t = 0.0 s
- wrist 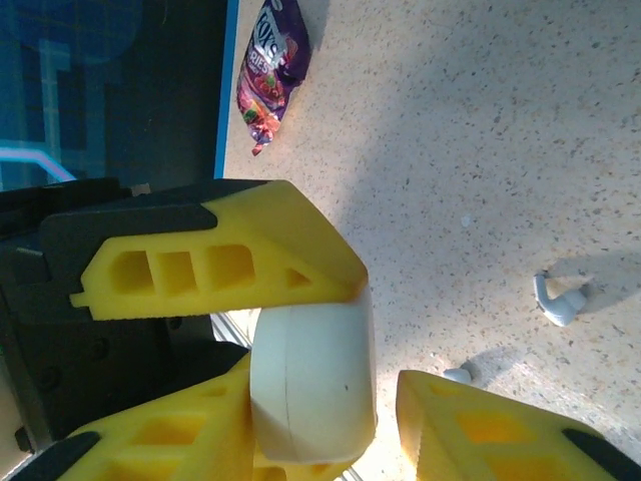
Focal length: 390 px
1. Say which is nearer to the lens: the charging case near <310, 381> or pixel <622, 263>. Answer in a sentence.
Of the charging case near <310, 381> and pixel <622, 263>, the one in front from the camera's view is the charging case near <310, 381>.
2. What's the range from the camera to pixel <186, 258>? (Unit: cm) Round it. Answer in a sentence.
Along the camera's viewing axis, pixel <186, 258> is 9 cm out.
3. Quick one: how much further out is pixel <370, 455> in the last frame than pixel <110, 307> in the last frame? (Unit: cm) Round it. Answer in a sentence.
Taking pixel <110, 307> in the last frame as the reference, pixel <370, 455> in the last frame is farther away by 29 cm.
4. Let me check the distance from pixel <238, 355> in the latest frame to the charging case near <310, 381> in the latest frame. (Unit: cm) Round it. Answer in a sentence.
The 3D distance between pixel <238, 355> in the latest frame and the charging case near <310, 381> in the latest frame comes to 8 cm.
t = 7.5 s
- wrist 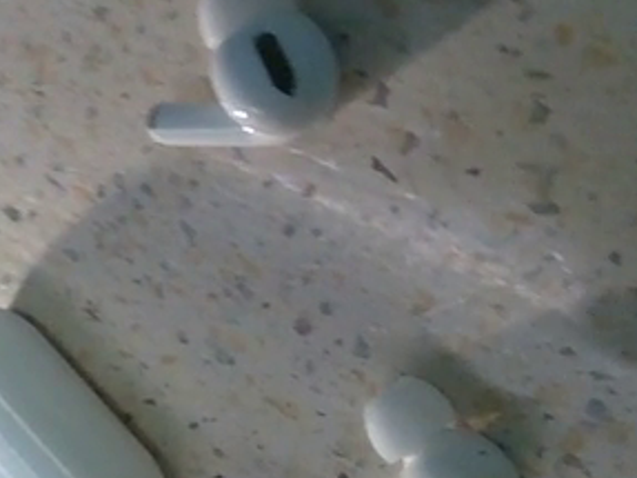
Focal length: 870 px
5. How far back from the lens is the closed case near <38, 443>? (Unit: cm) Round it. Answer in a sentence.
The picture puts the closed case near <38, 443> at a depth of 15 cm.
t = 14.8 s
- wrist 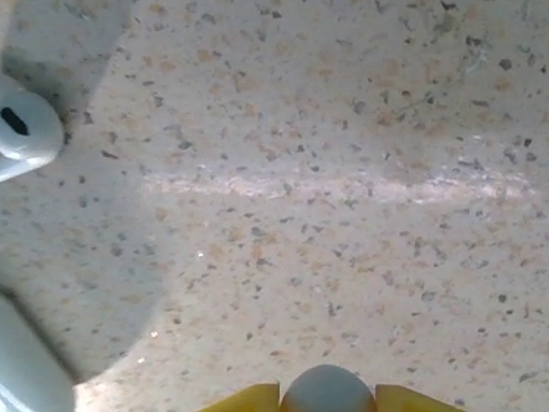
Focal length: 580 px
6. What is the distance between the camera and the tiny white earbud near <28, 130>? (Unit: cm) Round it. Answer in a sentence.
The tiny white earbud near <28, 130> has a depth from the camera of 13 cm.
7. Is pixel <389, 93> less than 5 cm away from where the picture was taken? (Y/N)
N.
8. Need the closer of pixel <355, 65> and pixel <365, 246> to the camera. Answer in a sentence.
Comparing how far pixel <355, 65> and pixel <365, 246> are from the camera, the nearer is pixel <355, 65>.
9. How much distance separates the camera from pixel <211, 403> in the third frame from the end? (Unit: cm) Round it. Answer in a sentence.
Pixel <211, 403> in the third frame from the end has a depth from the camera of 7 cm.
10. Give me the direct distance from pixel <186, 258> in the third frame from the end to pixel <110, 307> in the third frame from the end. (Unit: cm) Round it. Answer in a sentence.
The distance separating pixel <186, 258> in the third frame from the end and pixel <110, 307> in the third frame from the end is roughly 2 cm.
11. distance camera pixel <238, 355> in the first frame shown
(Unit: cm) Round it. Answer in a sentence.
Along the camera's viewing axis, pixel <238, 355> in the first frame shown is 15 cm out.
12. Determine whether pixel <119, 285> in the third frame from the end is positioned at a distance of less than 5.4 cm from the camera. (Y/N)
N.
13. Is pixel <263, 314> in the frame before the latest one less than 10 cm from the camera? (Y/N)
N.
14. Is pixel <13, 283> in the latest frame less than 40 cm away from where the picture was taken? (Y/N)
Y.
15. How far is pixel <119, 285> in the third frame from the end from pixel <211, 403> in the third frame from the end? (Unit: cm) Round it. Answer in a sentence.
Pixel <119, 285> in the third frame from the end and pixel <211, 403> in the third frame from the end are 4 cm apart.
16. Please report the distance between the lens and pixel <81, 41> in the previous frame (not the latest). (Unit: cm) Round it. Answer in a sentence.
From the lens, pixel <81, 41> in the previous frame (not the latest) is about 13 cm away.
